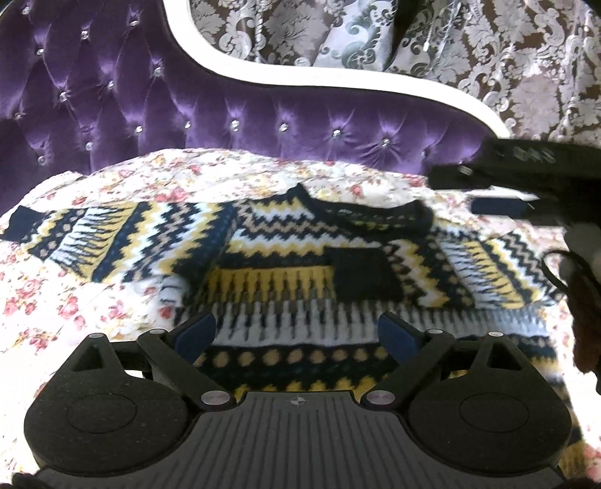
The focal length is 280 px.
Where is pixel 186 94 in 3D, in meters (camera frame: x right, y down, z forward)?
(-0.199, -0.280, 0.418)

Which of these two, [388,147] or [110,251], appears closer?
[110,251]

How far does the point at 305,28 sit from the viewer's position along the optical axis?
1.281 ft

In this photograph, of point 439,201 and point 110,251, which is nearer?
point 110,251

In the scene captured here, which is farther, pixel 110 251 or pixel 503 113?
pixel 503 113

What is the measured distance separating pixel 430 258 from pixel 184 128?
451 mm

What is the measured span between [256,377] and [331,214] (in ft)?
0.705

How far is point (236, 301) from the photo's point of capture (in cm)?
21.3

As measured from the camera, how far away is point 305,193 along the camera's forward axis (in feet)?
1.135

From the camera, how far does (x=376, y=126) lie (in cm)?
45.9

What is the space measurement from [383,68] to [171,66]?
39.6 cm

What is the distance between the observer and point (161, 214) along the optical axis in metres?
0.262

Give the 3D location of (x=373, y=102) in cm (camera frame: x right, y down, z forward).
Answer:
(13.9, -26.9, 44.3)

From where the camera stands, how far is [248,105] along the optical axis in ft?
1.471

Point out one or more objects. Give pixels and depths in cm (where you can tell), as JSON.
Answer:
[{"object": "brown fuzzy sleeve", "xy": [586, 319]}, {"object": "purple tufted sofa", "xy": [263, 113], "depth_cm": 45.6}, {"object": "small knitted sweater", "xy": [285, 240], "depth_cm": 27.8}, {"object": "floral cover", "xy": [75, 301], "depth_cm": 17.6}]

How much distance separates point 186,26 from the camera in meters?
0.365

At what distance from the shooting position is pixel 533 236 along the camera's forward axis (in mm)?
396

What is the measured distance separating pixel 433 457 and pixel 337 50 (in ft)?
1.804
